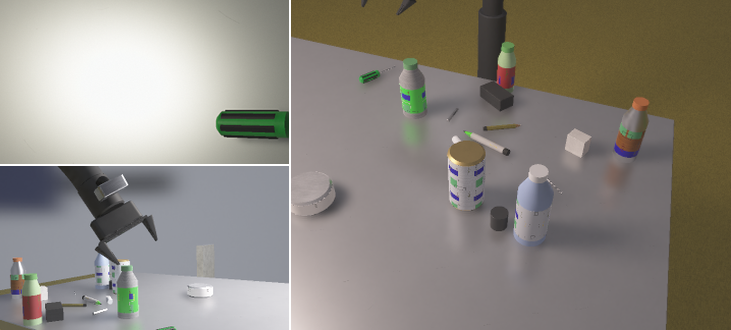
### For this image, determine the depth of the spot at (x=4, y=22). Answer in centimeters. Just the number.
46.4

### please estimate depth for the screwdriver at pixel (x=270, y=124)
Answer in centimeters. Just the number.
26.7

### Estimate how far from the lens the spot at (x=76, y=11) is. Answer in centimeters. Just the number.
40.5

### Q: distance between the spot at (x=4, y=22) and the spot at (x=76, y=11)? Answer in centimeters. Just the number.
10.3

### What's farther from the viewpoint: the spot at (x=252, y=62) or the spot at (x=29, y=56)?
spot at (x=29, y=56)

